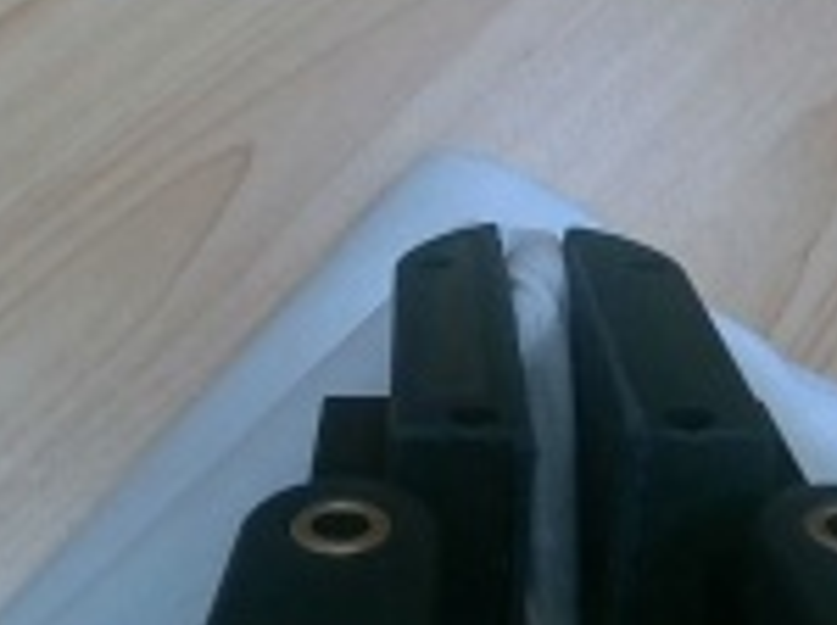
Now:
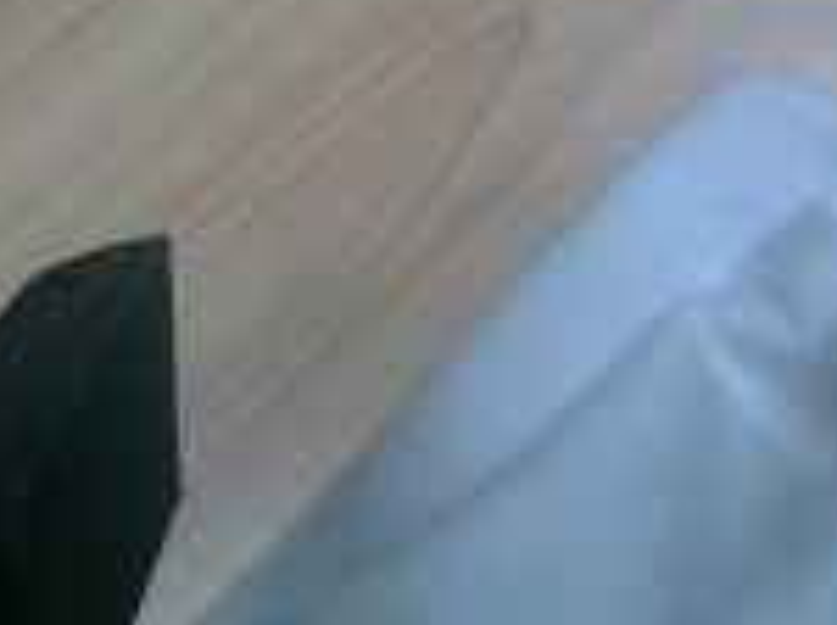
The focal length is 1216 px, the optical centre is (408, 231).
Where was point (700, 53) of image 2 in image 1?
[384, 189]
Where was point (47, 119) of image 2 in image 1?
out of view
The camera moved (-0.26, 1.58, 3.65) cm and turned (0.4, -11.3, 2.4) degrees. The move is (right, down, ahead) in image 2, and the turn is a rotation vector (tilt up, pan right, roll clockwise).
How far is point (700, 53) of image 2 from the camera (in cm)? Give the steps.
In image 1: (384, 189)
Lens distortion: small
Corrected for the turn = (384, 189) rotated by (-0.4, 11.3, -2.4) degrees = (624, 193)
Disparity in y = 193 - 53 = 140 px
Pixels from centre = 193 - 231 = -38 px
Depth = (focal length * move down - pixels from centre * move ahead) / disparity = (1216 * 1.58 - (-38) * 3.65) / 140 = (1921.28 - (-138.7)) / 140 = 2059.98 / 140 = 14.7 cm
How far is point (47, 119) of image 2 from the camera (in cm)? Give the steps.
In image 1: out of view, so can't triangulate
Depth ≈ 16.7 cm
